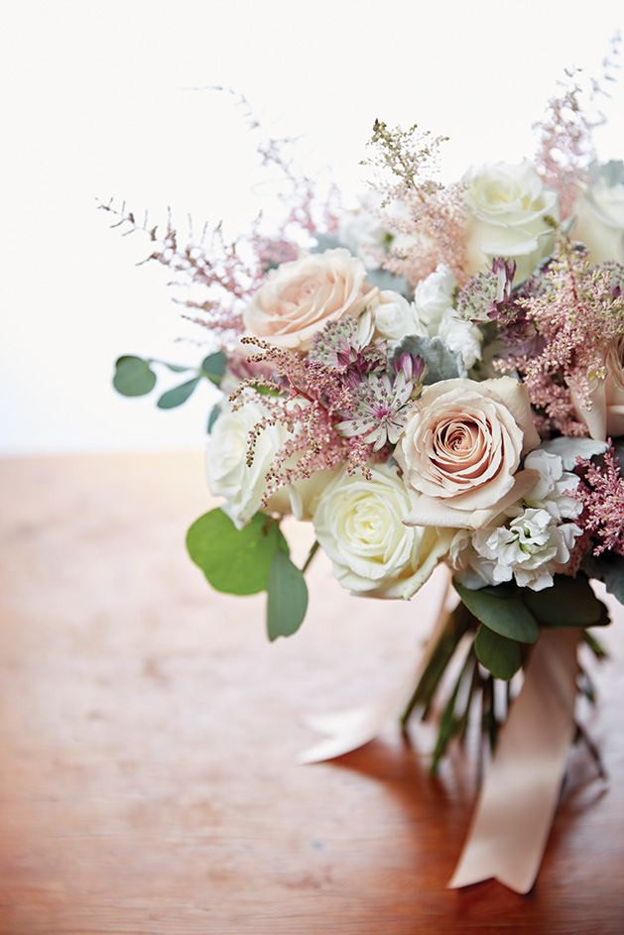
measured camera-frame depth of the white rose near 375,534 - 58.5 cm
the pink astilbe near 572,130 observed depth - 62.6 cm
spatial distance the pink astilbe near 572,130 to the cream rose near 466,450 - 19.4 cm
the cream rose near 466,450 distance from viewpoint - 55.3 cm
